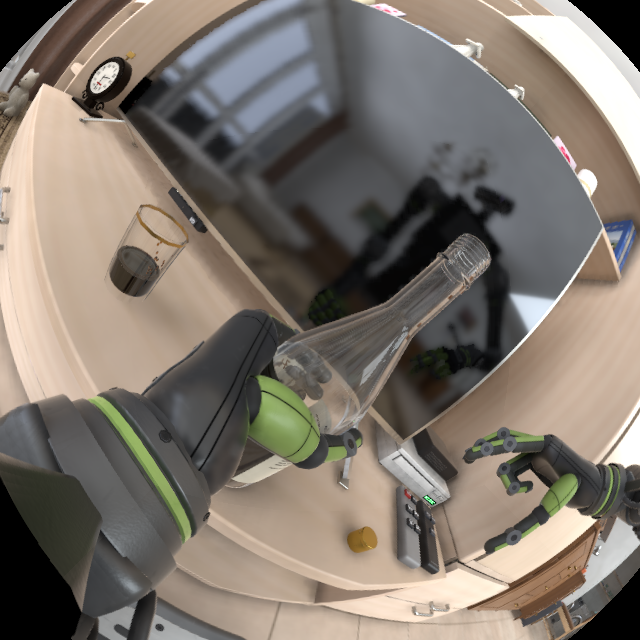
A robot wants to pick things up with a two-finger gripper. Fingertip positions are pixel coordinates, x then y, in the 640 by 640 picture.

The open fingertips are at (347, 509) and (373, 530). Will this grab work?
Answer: No

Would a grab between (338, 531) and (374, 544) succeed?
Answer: Yes

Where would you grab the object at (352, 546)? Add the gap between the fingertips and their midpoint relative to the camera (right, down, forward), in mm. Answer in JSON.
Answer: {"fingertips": [[351, 523], [365, 560]], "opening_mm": 51, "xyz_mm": [43, 249, 191]}

